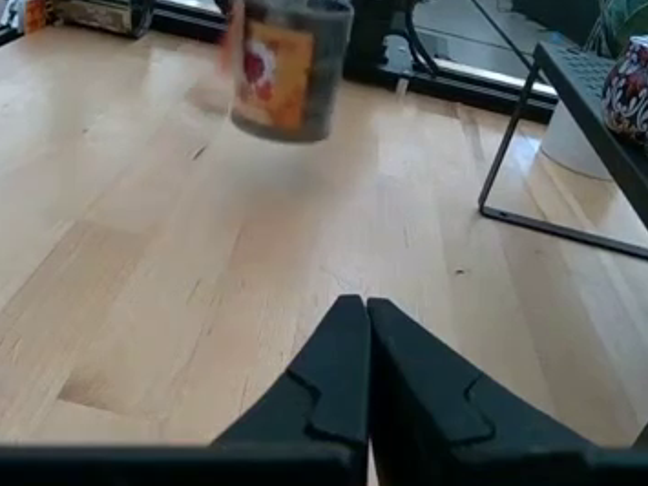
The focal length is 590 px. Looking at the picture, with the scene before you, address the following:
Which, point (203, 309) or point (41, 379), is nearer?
point (41, 379)

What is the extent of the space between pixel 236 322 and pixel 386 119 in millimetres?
351

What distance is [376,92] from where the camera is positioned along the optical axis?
0.66m

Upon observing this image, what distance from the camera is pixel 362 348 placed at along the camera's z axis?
0.271ft

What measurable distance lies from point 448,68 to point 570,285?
1.259 feet

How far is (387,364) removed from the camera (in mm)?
82

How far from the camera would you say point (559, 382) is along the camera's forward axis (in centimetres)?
33.0

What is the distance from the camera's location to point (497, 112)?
0.70 m

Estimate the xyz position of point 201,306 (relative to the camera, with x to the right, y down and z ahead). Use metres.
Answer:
(-0.065, 0.033, 0.314)

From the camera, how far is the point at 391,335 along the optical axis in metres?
0.09

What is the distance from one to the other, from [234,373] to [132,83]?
0.35 meters

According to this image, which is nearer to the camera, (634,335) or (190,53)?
(634,335)

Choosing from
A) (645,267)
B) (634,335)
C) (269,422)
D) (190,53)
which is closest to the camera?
(269,422)

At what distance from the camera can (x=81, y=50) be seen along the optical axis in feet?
1.87

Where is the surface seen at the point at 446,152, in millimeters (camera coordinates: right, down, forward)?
(117, -87, 566)

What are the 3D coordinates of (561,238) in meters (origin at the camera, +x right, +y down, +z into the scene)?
(0.190, -0.004, 0.474)

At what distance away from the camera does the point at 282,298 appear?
33.4cm

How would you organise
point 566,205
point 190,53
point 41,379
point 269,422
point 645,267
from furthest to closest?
point 190,53 > point 566,205 > point 645,267 > point 41,379 > point 269,422

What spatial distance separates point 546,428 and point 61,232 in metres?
0.32

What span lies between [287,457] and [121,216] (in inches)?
13.74

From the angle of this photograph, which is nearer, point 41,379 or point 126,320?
point 41,379

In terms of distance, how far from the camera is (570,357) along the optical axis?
35.2 centimetres

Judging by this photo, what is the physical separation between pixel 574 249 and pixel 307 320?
0.25m
